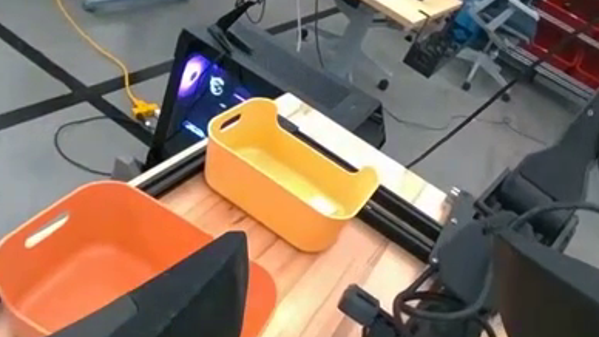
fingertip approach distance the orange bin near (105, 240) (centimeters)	33
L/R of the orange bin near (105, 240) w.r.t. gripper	left
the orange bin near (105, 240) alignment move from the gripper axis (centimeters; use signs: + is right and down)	-23, 17
